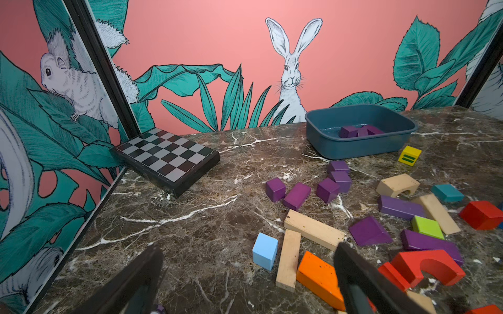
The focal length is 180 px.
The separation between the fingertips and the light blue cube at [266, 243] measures 6.8 in.
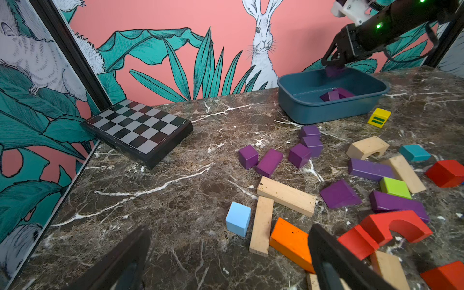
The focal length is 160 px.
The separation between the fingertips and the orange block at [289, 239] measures 5.9 in.
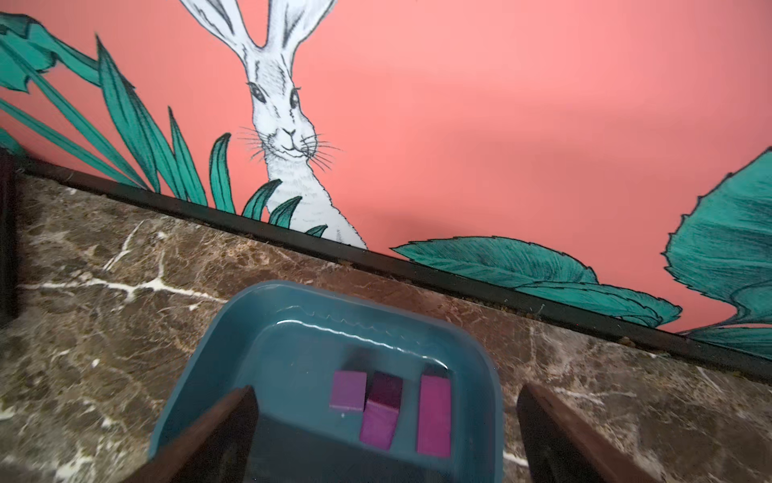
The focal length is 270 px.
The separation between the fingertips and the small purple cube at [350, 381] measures 6.3 in.
